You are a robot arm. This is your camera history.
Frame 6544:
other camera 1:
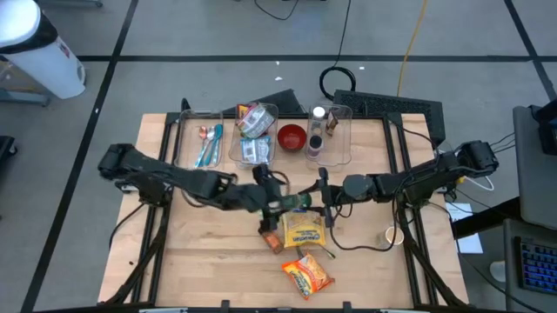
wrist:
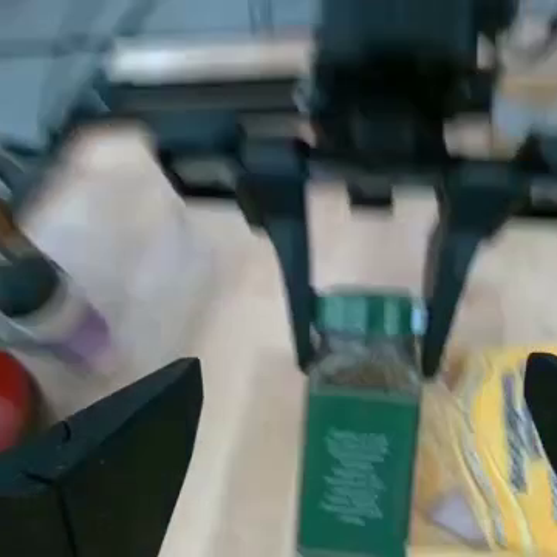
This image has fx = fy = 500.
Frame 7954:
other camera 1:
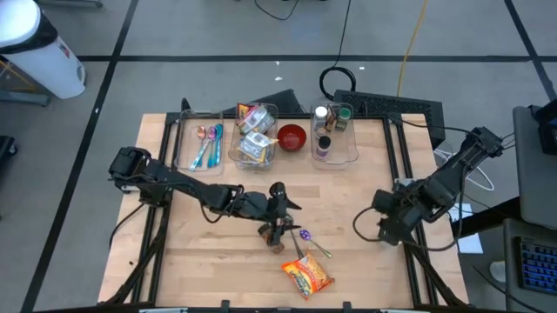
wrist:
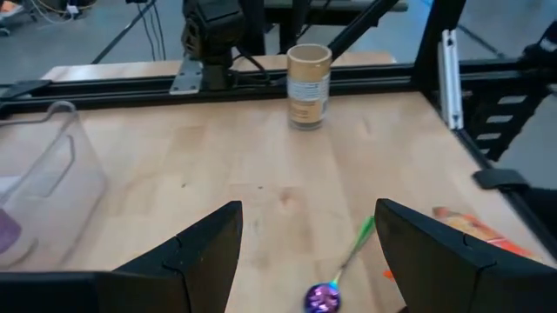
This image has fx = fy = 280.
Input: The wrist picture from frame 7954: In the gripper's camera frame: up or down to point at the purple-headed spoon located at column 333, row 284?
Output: I'd say down.
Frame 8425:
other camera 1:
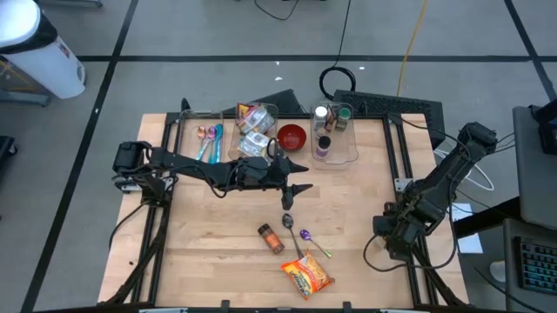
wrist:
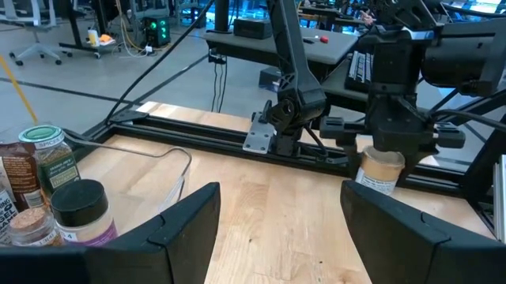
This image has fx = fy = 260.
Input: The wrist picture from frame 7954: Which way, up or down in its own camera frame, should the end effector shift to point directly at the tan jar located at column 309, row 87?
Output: In the picture, up.
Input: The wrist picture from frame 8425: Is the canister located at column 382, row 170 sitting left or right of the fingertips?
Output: Right for the canister located at column 382, row 170.
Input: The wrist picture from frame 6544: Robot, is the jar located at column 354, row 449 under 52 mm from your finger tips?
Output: No.
